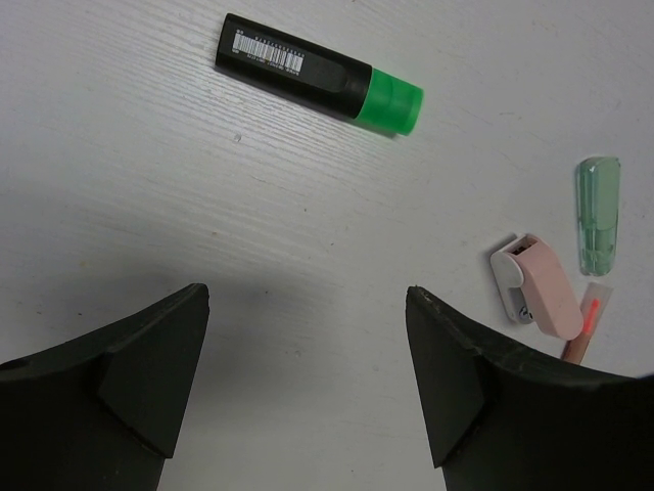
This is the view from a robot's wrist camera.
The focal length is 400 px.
### From where the camera stands, is the surface at (452, 357) or the green cap at (392, 101) closer?
The surface at (452, 357).

### Camera-to-surface at (631, 78) range?
27.0 cm.

### What distance is the surface at (307, 416) from the camera at?
24.6 cm.

### Tell me the distance between the green cap at (392, 101) and the surface at (452, 357).
14.8 cm.

### Depth reading at the surface at (243, 164)?
20.3 cm.

### What distance separates the surface at (218, 130) from the camera?
19.6 cm.

### What's the camera's distance to the surface at (310, 76)?
19.1 cm.

### Range to the surface at (172, 57)?
18.4 cm.

